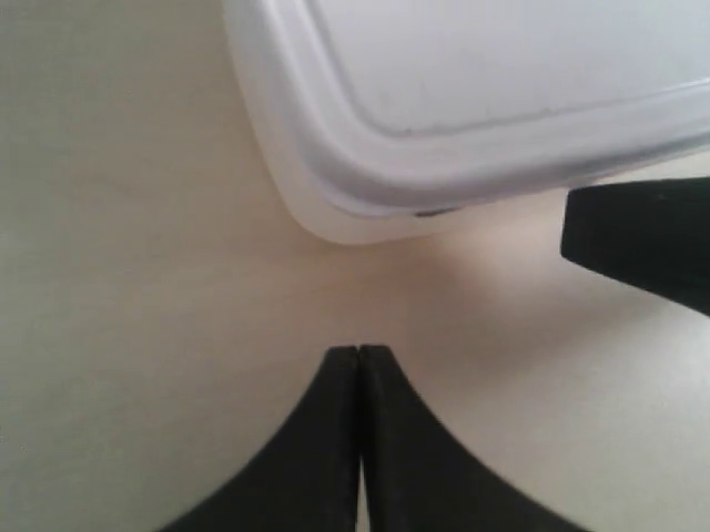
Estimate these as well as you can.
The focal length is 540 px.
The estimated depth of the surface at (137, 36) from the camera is 0.175 meters.
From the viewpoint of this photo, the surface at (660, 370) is 0.190 meters away.
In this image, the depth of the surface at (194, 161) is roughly 0.169 meters.
